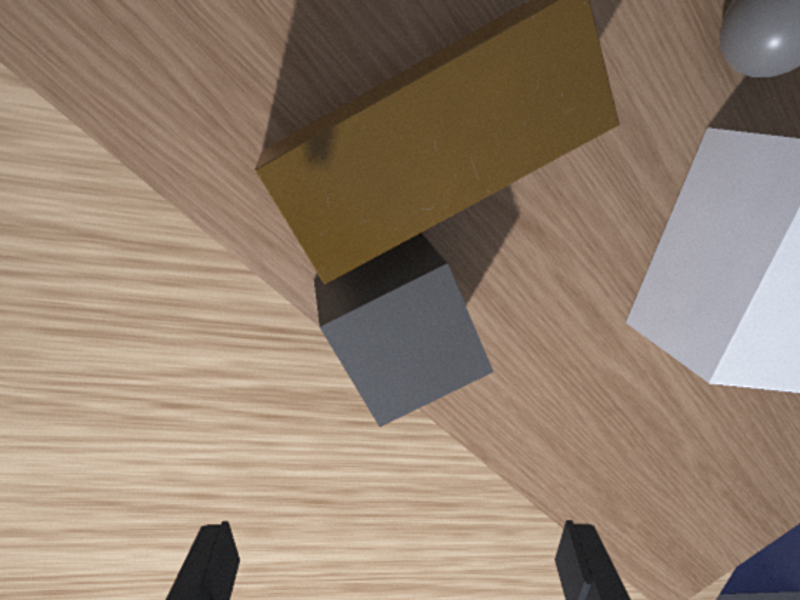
Q1. Does aligning the hand with the ball involve moving right? True or false?
A1. True

Q2. Can you confirm the jaws are lined up with the block near (442,135) to within 2 inches? True or false?
A2. False

Q3. Operator question: is the box near (753,265) on the right of the gripper? True or false?
A3. True

Q4. How far is the block near (402,330) laterally from where the fingertips are in inches?
A4. Right by 0.1 inches

